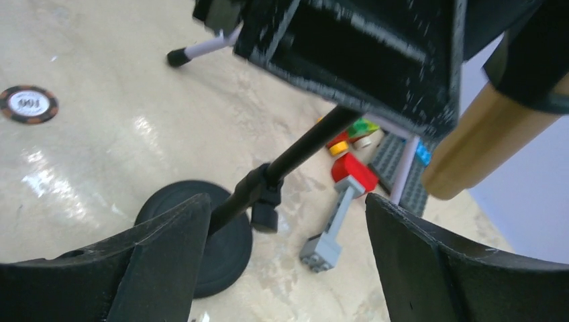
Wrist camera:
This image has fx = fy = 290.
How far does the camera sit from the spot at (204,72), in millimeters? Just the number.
391
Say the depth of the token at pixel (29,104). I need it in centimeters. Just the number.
25.7
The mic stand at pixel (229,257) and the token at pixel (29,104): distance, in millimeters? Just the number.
227
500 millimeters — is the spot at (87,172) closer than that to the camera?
Yes
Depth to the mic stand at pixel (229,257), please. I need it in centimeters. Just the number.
28.2
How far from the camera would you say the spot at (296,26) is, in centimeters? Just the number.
8.2
